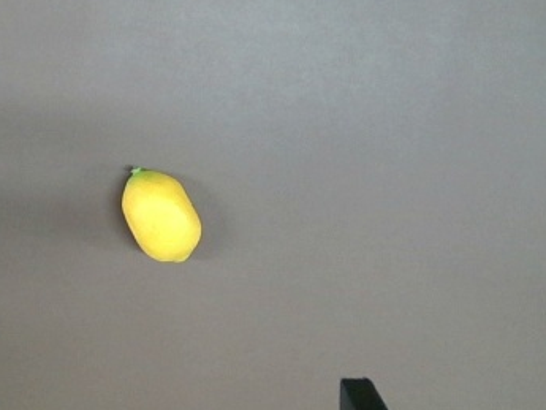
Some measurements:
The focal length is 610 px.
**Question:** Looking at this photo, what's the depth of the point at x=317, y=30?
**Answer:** approximately 0.564 meters

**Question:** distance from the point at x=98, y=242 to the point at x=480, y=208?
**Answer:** approximately 0.374 meters

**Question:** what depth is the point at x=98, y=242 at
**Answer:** approximately 0.572 meters

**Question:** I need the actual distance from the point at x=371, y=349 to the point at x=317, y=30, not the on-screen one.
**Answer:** approximately 0.321 meters

